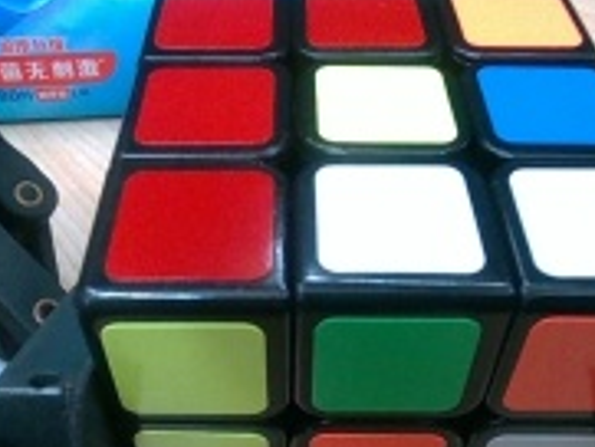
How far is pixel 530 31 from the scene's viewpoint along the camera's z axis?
8.1 cm

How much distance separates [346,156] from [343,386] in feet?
0.068

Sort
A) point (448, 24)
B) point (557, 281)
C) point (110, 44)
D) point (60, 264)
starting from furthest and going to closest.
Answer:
point (110, 44) > point (60, 264) > point (448, 24) > point (557, 281)

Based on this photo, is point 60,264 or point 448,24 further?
point 60,264

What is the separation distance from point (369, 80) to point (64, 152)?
0.762 feet

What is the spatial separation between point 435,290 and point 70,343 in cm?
3.3

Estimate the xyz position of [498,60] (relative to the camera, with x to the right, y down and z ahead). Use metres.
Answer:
(0.021, -0.017, 0.078)

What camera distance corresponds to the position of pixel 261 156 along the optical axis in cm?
6.6

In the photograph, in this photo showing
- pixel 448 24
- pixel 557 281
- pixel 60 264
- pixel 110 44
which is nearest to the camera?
pixel 557 281

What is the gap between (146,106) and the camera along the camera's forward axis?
0.071 m

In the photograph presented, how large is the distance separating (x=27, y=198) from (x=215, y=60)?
2.40 inches

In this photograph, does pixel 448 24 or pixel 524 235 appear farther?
pixel 448 24

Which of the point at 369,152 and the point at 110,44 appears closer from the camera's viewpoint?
the point at 369,152

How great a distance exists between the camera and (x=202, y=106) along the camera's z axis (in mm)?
71

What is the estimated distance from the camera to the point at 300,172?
64mm

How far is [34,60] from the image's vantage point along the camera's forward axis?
10.81 inches

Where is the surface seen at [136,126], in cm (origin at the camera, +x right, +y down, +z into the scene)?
(-1.5, -0.9, 6.9)

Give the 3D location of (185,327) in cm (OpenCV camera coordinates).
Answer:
(-0.9, 0.8, 5.6)

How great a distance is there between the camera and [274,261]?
0.056m

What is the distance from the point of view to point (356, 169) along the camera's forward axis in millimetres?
64

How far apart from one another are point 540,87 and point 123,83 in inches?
9.29

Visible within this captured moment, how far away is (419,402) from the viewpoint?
0.208ft
